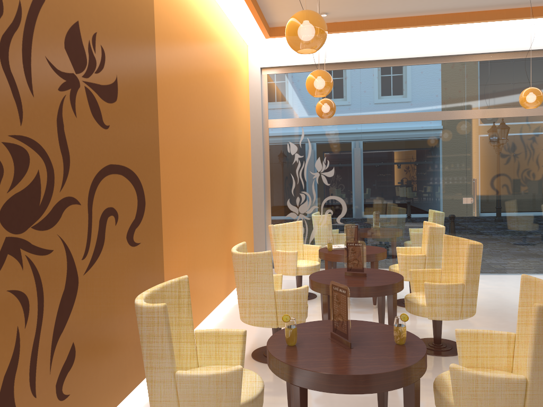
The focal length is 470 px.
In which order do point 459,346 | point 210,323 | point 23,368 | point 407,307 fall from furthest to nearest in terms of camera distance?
point 210,323 > point 407,307 > point 459,346 > point 23,368

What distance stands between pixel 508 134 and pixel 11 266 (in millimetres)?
7303

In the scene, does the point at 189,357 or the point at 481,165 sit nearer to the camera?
the point at 189,357

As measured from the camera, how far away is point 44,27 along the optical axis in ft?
8.11

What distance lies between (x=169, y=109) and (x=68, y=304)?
216 centimetres

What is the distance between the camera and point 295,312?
158 inches

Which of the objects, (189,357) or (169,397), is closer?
(169,397)

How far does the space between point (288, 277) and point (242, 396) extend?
533cm

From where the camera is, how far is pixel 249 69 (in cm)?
788

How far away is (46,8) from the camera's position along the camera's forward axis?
249 cm

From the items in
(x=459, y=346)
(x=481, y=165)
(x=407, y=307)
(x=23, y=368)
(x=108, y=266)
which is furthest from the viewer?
(x=481, y=165)

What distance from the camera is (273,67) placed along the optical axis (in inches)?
310

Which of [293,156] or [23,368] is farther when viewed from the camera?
[293,156]

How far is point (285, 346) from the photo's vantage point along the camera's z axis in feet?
8.49

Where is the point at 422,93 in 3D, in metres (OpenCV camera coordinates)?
(2.43, -1.78, 7.55)

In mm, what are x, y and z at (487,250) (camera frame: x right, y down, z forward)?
(3456, 759, 7521)

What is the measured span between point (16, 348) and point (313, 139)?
6206mm

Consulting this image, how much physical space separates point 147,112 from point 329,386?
8.36 feet

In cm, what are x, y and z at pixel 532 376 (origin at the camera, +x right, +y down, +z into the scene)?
(116, 77, 210)

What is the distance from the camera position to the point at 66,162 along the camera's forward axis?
2648mm

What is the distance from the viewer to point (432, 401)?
131 inches

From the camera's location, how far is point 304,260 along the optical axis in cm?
665

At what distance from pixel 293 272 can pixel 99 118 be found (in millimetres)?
3698
